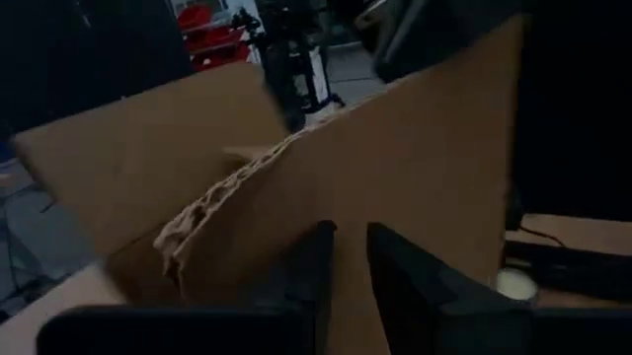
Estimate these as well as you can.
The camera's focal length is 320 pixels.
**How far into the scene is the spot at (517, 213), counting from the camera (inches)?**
I'd say 19.8 in.

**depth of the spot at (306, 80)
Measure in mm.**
About 2687 mm from the camera.

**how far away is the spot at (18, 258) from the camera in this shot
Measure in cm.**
212.2 cm from the camera.

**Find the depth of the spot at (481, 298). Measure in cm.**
Its depth is about 5.9 cm.

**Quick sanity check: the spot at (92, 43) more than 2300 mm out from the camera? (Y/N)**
N.

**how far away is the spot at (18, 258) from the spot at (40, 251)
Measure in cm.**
About 12.1 cm.

